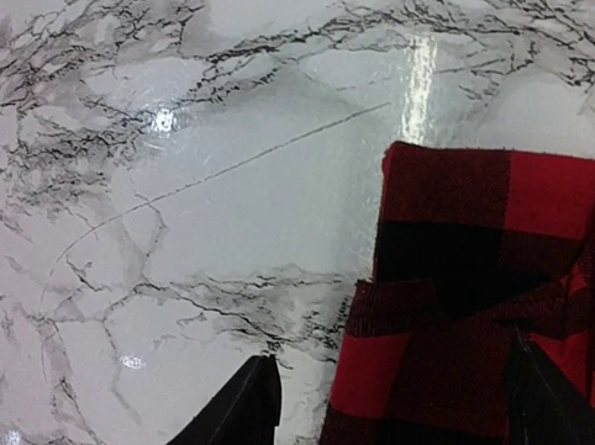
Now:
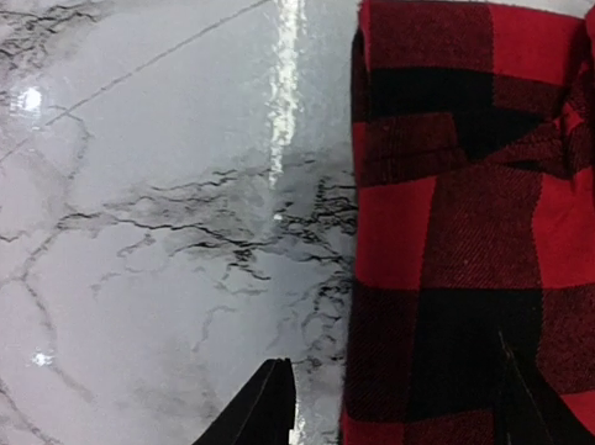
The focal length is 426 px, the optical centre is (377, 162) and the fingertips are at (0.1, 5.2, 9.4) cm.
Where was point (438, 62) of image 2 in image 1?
[447, 218]
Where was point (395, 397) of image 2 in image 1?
out of view
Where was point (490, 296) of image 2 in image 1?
[449, 436]
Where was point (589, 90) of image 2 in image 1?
out of view
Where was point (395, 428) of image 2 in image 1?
out of view
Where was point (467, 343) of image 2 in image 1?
out of view
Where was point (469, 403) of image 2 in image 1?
out of view
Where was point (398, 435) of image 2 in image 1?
out of view
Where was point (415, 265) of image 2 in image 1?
[381, 400]
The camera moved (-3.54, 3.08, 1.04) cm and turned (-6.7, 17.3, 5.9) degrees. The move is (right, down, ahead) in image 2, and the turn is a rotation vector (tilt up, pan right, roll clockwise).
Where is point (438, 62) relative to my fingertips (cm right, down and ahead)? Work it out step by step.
Match in image 1: (447, 218)
Lens distortion: small
Without the rotation = (447, 218) rotated by (6.7, -17.3, -5.9) degrees = (320, 167)
Shift in x = 320 - 438 = -118 px
Pixels from centre = 320 - 377 = -57 px
Depth = (focal length · move right - pixels from centre · move ahead) / shift = (426 · (-3.54) - (-57) · 1.04) / (-118) = (-1508.04 - (-59.28)) / (-118) = -1448.76 / (-118) = 12.3 cm
Right of the camera = (x - centre x) · depth / focal length = (438 - 377) · 12.3 / 426 = 1.8 cm
Down from the camera = (y - centre y) · depth / focal length = (62 - 162) · 12.3 / 426 = -2.9 cm
Offset = (right, down, depth) - fingertips = (1.8, -2.9, 12.3) - (0.1, 5.2, 9.4) = (1.7, -8.1, 2.9) cm
Between the fingers? no
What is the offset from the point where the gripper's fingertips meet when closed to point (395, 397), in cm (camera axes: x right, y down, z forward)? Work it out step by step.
Match in image 1: out of view, so can't triangulate
Depth by eye ≈ 9.8 cm
Right of the camera ≈ 0.5 cm
Down from the camera ≈ 6.1 cm
Offset = (right, down, depth) - fingertips = (0.5, 6.1, 9.8) - (0.1, 5.2, 9.4) = (0.4, 0.9, 0.4) cm
Between the fingers? yes
